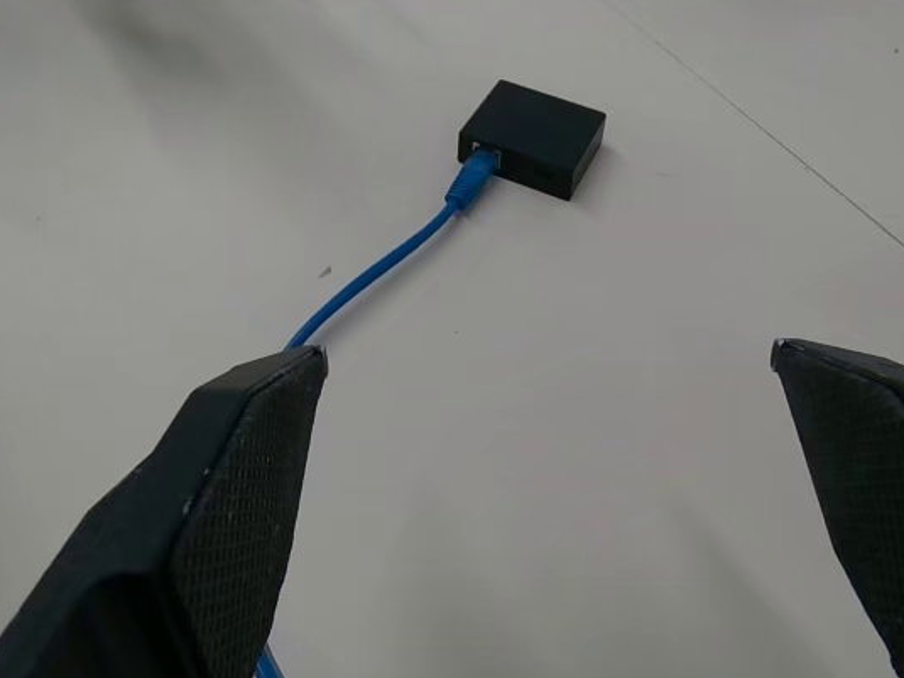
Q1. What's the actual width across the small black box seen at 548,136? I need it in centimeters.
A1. Approximately 5.6 centimeters.

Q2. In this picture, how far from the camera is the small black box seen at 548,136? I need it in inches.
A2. Maybe 11.4 inches.

